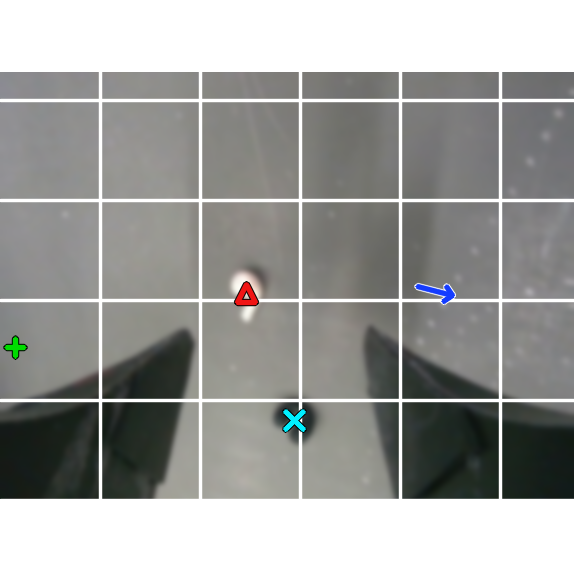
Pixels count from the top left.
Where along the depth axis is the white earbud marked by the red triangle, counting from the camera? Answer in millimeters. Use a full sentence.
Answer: The estimated depth of the white earbud marked by the red triangle from the camera is 209 mm.
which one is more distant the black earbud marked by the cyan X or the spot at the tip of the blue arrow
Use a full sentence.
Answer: Measured from the camera, the farther of the black earbud marked by the cyan X and the spot at the tip of the blue arrow is the black earbud marked by the cyan X.
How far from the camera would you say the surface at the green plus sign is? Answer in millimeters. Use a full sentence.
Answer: Relative to the camera, the surface at the green plus sign sits at a depth of 325 mm.
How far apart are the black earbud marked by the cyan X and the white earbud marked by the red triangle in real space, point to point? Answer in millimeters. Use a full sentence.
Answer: The estimated distance from the white earbud marked by the red triangle to the black earbud marked by the cyan X is 89 mm.
